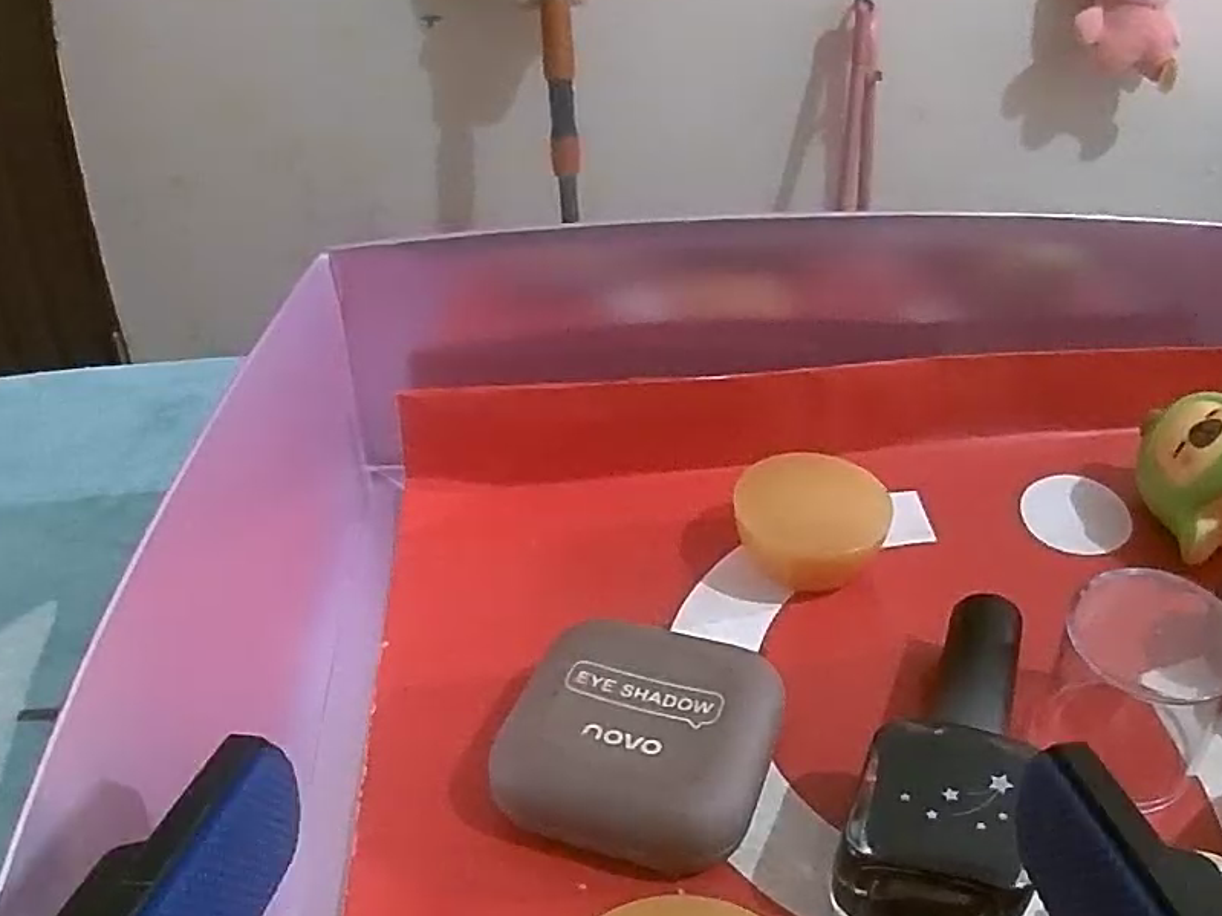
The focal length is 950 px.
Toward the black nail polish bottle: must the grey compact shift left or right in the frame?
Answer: Right
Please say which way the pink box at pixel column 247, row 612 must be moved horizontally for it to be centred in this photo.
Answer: Right
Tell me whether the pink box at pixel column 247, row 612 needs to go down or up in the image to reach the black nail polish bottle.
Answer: Down
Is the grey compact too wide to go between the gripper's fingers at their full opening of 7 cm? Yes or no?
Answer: No
